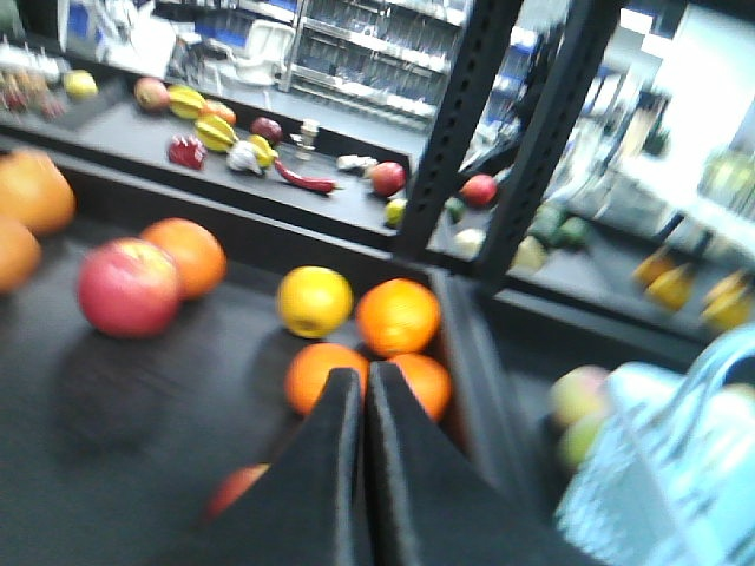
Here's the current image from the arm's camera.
Q1. distance left right from fingers to the basket at pixel (x=662, y=492) in cm? No need to be exact. Tell me briefly.
A1. Close to 19 cm right.

Q2. remaining fingertip advance to the basket at pixel (x=662, y=492) in cm? No need to be exact. Tell me briefly.
A2. Estimated 19 cm.

